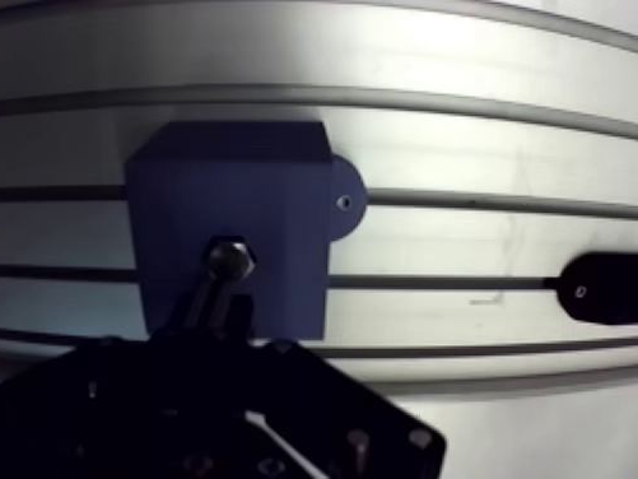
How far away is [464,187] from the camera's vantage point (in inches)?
9.65

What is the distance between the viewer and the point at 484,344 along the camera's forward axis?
29.1 cm

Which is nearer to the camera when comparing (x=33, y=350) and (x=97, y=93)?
(x=97, y=93)

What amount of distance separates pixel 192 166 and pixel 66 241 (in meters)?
0.13

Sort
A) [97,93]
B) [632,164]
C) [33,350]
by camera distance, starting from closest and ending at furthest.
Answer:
[97,93] < [632,164] < [33,350]

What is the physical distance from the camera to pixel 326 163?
0.544ft

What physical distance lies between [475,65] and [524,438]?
26.1 cm

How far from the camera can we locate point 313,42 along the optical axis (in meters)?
0.21

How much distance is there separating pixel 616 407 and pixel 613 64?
25.6cm

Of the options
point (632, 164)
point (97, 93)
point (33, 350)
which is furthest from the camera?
point (33, 350)

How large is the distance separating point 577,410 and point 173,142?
32.4cm

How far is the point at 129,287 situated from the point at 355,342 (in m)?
0.14

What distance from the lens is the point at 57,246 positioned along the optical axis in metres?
0.25

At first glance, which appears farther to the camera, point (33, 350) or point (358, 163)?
point (33, 350)

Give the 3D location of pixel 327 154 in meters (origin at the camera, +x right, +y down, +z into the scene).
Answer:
(0.003, -0.030, 0.174)

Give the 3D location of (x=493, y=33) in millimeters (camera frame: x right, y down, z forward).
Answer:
(85, -100, 211)

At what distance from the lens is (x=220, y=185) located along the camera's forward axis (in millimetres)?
167

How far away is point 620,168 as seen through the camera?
243 mm

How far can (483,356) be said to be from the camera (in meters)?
0.30

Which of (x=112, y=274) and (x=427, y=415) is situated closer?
(x=112, y=274)

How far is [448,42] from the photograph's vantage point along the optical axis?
0.700ft

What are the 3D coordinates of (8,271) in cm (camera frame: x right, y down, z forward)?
(-19.2, 1.9, 25.8)

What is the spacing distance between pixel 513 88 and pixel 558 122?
3.7cm
